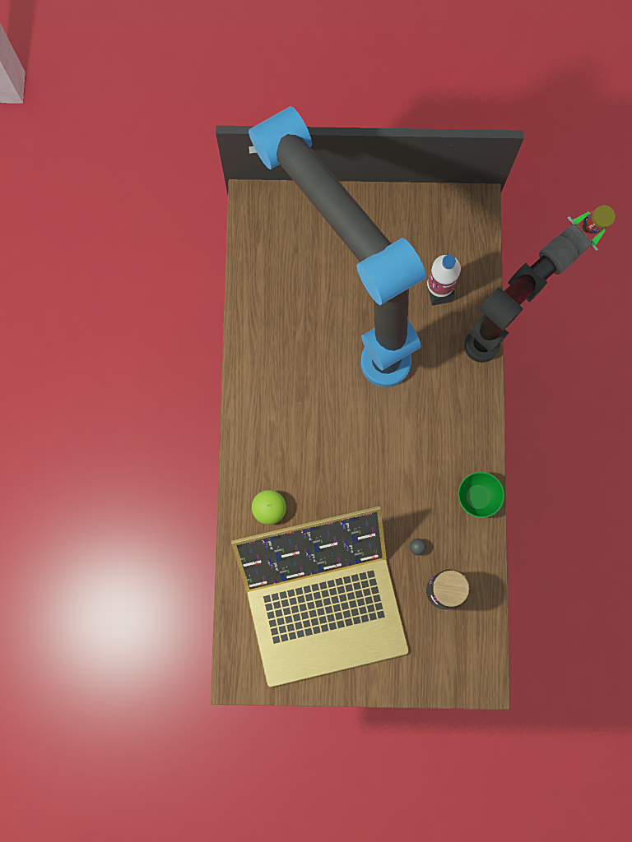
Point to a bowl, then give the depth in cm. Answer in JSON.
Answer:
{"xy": [480, 494], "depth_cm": 258.3}

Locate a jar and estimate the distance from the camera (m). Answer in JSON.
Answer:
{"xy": [448, 589], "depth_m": 2.409}

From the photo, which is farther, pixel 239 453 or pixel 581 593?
pixel 581 593

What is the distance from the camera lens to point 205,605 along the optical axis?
3.417 meters

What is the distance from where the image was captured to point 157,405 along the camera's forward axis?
139.45 inches

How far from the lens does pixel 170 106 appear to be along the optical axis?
374.8 cm

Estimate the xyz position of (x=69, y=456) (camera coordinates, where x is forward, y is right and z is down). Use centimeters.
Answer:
(350.9, -79.1, 11.5)

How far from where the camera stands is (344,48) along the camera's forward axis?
12.440 ft

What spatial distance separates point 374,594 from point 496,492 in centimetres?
37.5

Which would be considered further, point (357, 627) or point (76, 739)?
point (76, 739)

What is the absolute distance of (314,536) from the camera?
2.417 meters

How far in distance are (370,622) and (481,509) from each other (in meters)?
0.372

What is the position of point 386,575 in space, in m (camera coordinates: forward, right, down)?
(2.537, 0.163, 0.360)

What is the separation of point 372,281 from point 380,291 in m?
0.024

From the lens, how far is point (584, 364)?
11.719ft

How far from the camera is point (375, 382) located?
261.4 cm

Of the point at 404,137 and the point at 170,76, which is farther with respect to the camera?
the point at 170,76

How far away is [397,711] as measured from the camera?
3355 mm

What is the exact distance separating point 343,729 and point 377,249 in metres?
1.784
